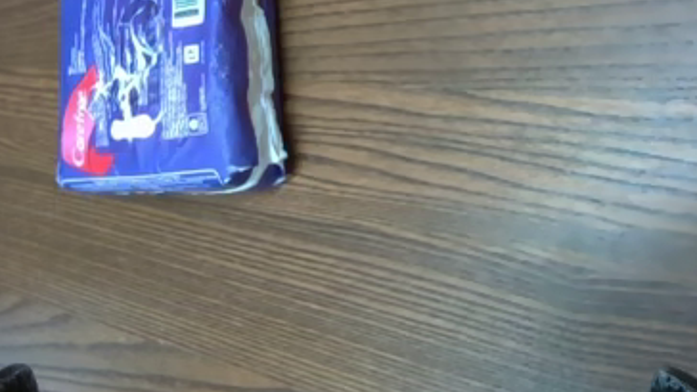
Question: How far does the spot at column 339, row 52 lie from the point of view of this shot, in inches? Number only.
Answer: 12.7

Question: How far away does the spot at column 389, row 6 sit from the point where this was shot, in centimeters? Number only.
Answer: 31.1

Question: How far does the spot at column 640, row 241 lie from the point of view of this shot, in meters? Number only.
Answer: 0.257

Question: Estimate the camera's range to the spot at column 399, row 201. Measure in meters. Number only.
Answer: 0.307

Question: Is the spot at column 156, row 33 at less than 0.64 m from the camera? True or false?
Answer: true

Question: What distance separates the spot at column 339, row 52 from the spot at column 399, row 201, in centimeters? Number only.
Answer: 8.5

